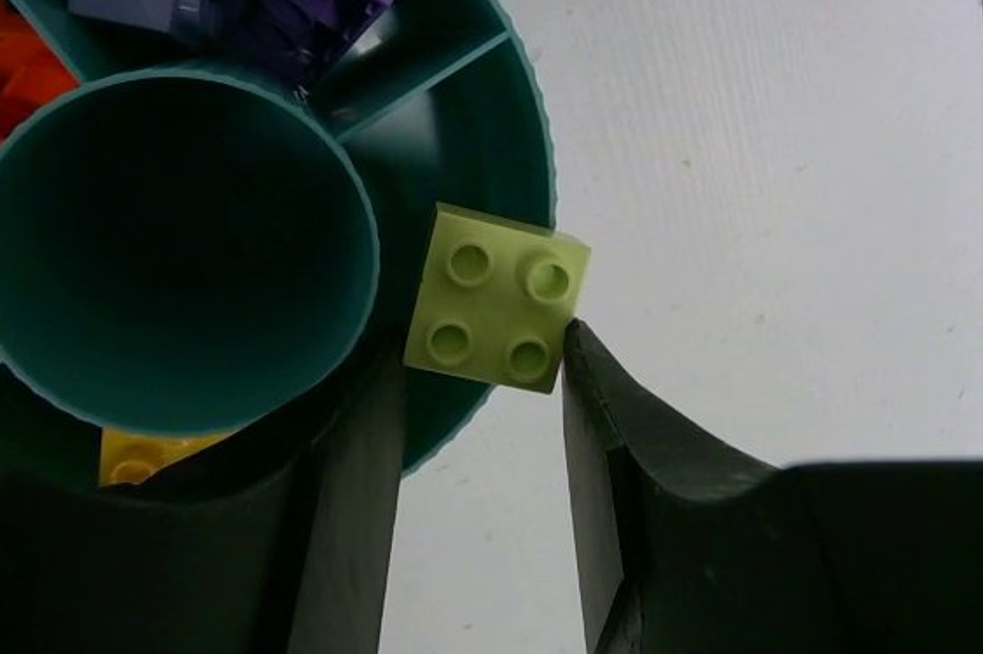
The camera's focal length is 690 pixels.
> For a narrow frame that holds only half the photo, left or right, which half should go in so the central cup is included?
left
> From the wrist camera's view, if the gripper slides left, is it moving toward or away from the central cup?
toward
